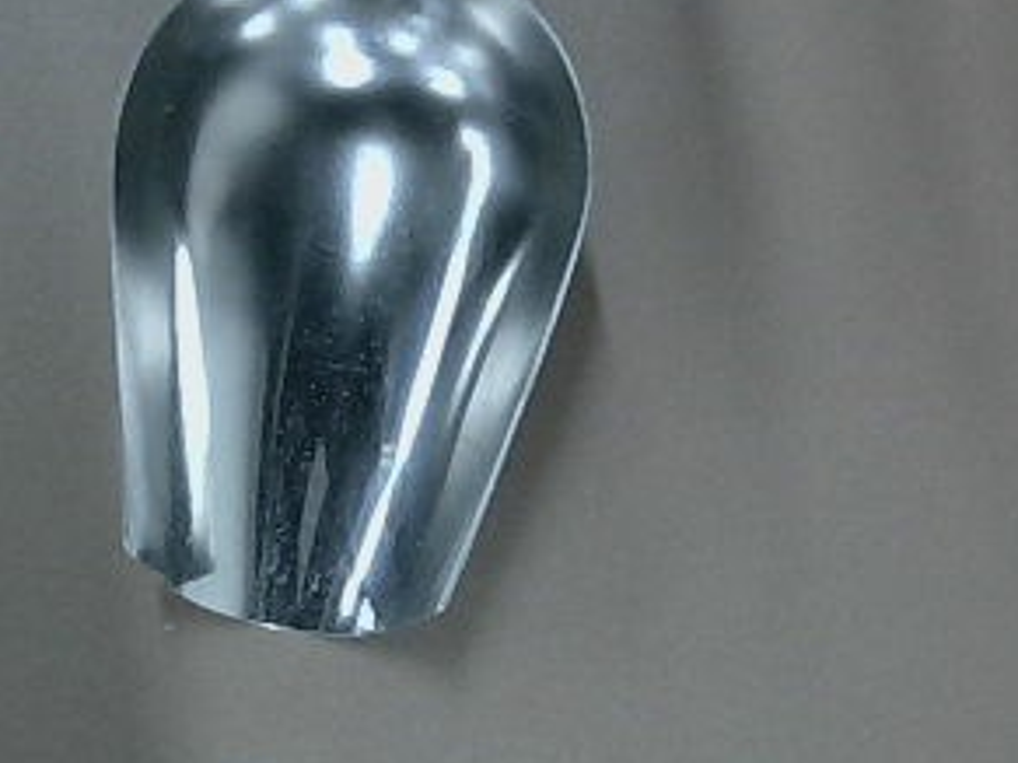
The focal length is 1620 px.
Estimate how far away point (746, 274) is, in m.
0.360
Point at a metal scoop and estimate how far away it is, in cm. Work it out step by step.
Position in the image: (348, 355)
Edge pixels: (120, 129), (585, 129)
Size in the image = 585 - 120 = 465 px
True size ≈ 9.3 cm
Distance from the camera = focal length × true size / size in the image = 1620 × 9.3 / 465 = 32.4 cm
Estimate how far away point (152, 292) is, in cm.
33.3
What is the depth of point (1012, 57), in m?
0.361
